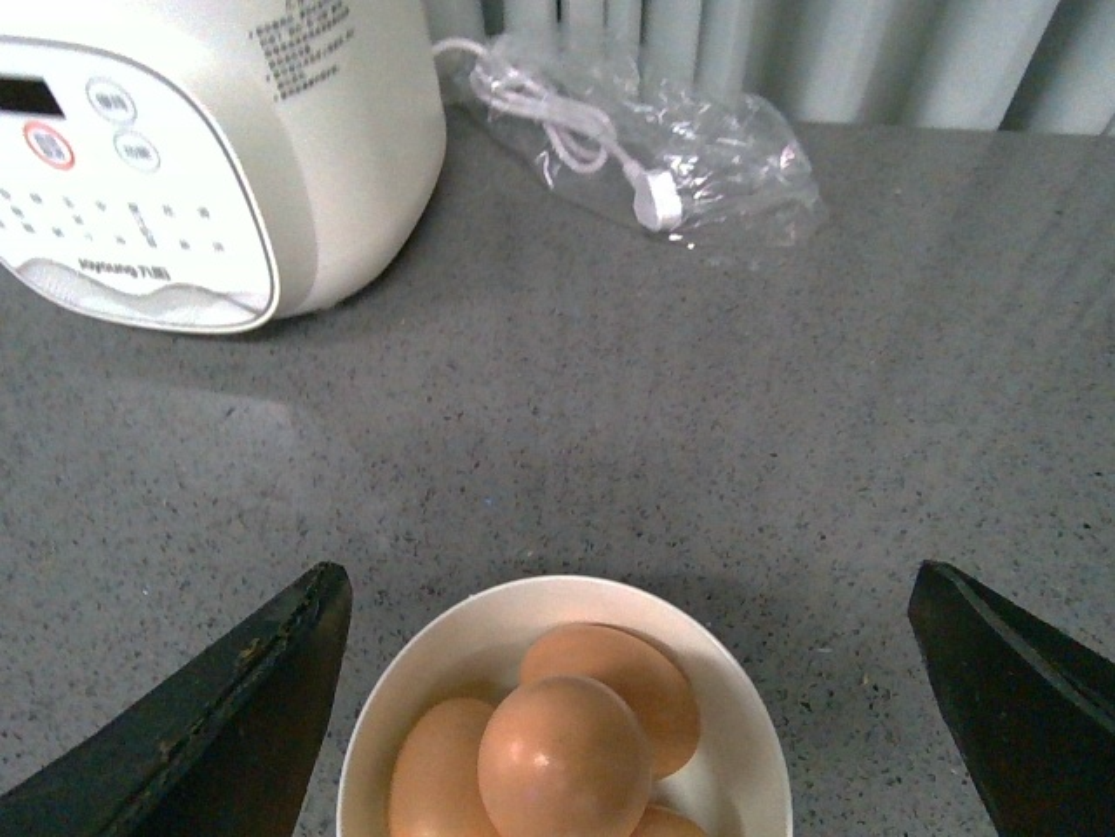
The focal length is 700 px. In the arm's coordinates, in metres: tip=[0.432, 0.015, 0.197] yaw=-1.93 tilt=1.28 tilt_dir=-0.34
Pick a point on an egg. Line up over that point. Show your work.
Egg: at (563, 768)
Going straight down, the gripper lands at: (607, 751)
Error right in the picture ≈ -0.009 m
Error up in the picture ≈ -0.004 m
Picture right, in the arm's axes = (cos(yaw), sin(yaw)) = (cos(-1.93), sin(-1.93)) = (-0.352, -0.936)
Picture up, in the arm's axes = (-sin(yaw), cos(yaw)) = (0.936, -0.352)
Move = error right × picture right + error up × picture up = -0.009 × (-0.352, -0.936) + (-0.004) × (0.936, -0.352) = (-0.001, 0.010) m
New position = tip + move = (0.432, 0.015) + (-0.001, 0.010) = (0.431, 0.025) m
Length of the move = √((-0.001)² + 0.010²) = 0.010 m
Lined up before moving (within 0.02 m)? 0.010 < 0.02, so yes
